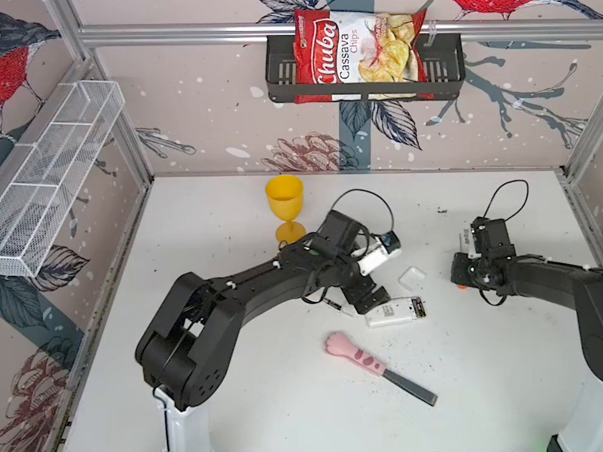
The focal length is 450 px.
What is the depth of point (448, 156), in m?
1.251
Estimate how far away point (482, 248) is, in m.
0.810
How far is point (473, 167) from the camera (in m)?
1.282
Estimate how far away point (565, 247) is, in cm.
108.2
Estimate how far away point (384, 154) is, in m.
1.238
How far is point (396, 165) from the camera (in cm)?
126.9
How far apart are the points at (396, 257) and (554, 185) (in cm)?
63.2
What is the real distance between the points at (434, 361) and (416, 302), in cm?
12.7
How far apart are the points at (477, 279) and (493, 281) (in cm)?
10.9
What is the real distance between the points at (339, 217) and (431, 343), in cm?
36.4
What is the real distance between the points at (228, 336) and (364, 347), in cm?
47.6
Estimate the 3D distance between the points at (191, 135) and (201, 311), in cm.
75.2
